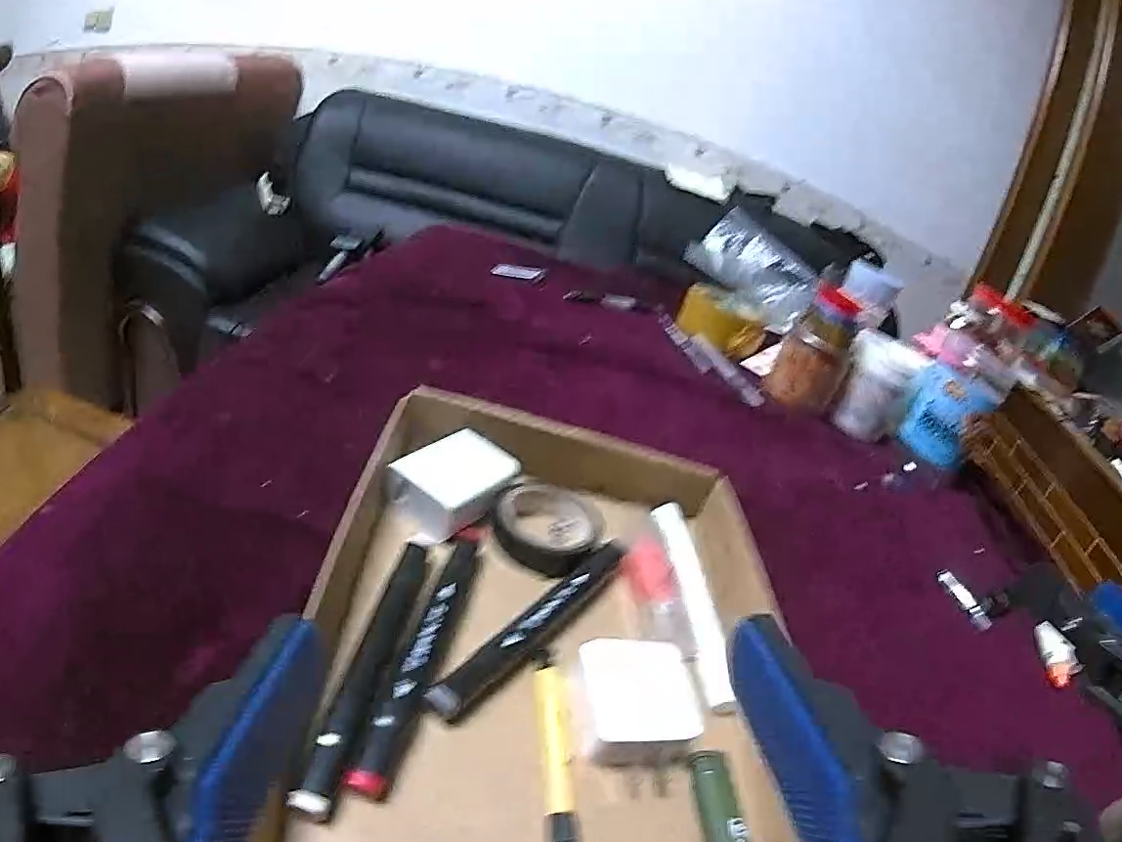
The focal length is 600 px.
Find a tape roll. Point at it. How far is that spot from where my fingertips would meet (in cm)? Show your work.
Where the fingertips would meet: at (517, 619), depth ≈ 13.1 cm
Tape roll: at (556, 546), depth ≈ 29.3 cm
Forward = object depth - fingertip depth = 29.3 - 13.1 = 16.2 cm
Right of the fingertips ≈ 1.9 cm
Down from the fingertips ≈ 0.6 cm
Straight-line distance = √(forward² + right² + down²) = √(16.2² + 1.9² + 0.6²) = 16.3 cm
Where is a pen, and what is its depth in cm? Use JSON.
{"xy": [551, 691], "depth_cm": 23.6}
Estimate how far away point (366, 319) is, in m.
0.460
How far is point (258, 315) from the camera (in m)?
1.168
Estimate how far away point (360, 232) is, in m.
1.431
